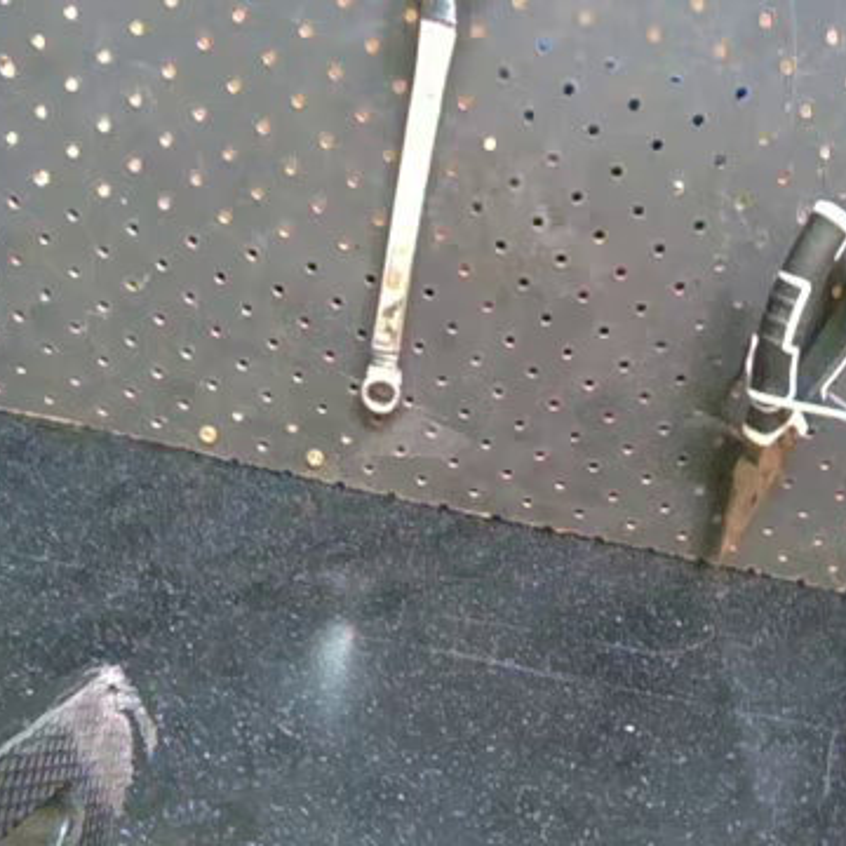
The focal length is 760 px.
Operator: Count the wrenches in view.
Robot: There is one wrench.
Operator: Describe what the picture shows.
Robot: A metal wrench and a black-and-white handled tool with a rusty blade are against a grey pegboard, above a dark speckled surface with a textured gripper finger at the lower left.
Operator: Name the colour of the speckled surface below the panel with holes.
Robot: The speckled surface is dark grey to black.
Operator: Relative to the gripper, how far over to the left or right is the wrench near <410, 212>? Answer in cm. Use signs: + is right.
Robot: -4.4
